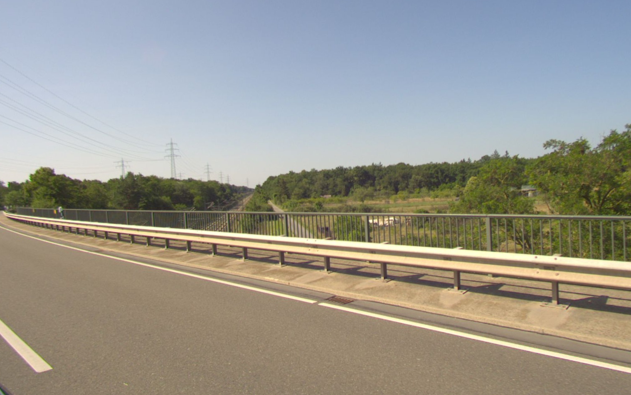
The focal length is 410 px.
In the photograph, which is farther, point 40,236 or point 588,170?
point 40,236

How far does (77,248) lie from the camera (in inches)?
585

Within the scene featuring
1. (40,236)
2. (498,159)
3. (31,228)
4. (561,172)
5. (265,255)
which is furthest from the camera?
(31,228)

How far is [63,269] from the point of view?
985cm

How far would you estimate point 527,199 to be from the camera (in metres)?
14.5

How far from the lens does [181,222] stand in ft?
45.1

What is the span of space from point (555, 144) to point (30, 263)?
48.5 ft

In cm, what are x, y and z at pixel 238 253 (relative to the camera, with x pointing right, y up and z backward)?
(-200, -141, -1091)

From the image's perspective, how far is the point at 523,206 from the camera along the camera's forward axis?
47.3ft

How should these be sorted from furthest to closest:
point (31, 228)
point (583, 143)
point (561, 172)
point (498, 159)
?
point (31, 228), point (498, 159), point (561, 172), point (583, 143)

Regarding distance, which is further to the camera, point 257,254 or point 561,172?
point 561,172

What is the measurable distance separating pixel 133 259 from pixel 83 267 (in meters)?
1.68

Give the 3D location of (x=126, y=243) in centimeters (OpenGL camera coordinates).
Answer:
(-661, -157, -1489)

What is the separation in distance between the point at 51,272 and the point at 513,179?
1522 centimetres

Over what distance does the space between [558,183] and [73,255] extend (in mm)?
14180

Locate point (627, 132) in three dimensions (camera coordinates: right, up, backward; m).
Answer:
(9.13, 1.86, -11.71)

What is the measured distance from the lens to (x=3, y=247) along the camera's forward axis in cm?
1598

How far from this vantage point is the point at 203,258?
34.2 ft

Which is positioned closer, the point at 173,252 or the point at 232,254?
the point at 232,254

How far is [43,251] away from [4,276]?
530 cm

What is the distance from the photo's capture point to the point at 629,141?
10.2m

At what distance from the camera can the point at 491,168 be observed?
15306 millimetres

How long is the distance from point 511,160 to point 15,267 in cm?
1518
